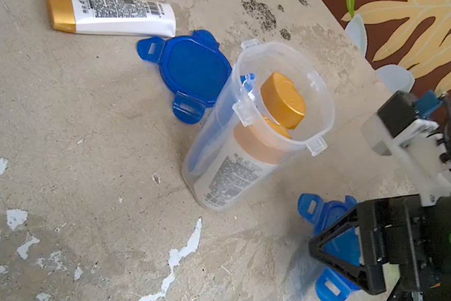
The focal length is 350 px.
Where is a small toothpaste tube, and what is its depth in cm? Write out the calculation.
Position in the image: (82, 11)
Opposite edges: (48, 10), (174, 16)
Size in pixels = √((174 − 48)² + (16 − 10)²) = 126 px
Physical size ≈ 11.7 cm
Depth = focal length × physical size / size in pixels = 350 × 11.7 / 126 = 32.5 cm
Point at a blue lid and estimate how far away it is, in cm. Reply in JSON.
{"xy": [195, 70], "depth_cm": 38.9}
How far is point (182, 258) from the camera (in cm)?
30.8
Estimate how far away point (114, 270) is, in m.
0.279
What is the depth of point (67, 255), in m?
0.267
